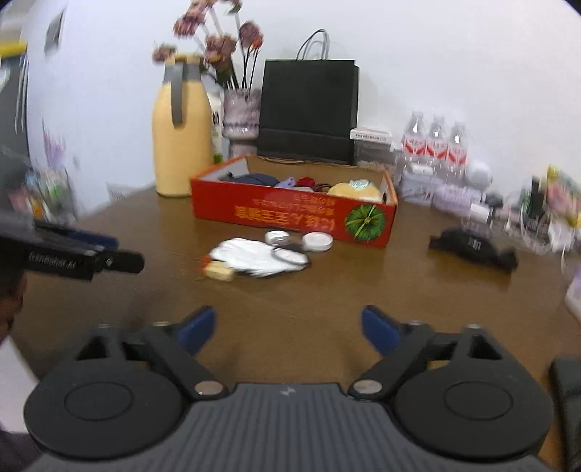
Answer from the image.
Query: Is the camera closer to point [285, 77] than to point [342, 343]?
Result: Nope.
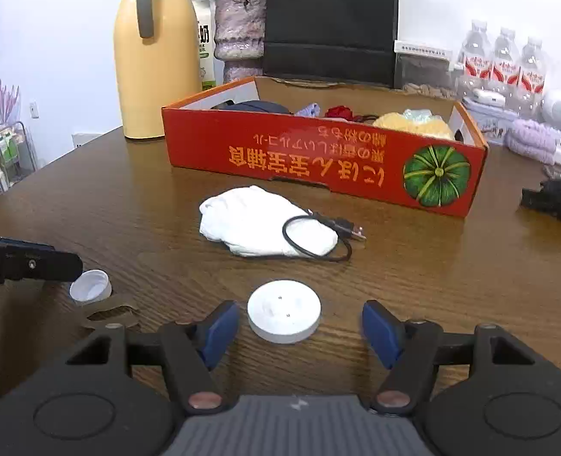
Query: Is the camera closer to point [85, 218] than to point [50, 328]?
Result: Nope.
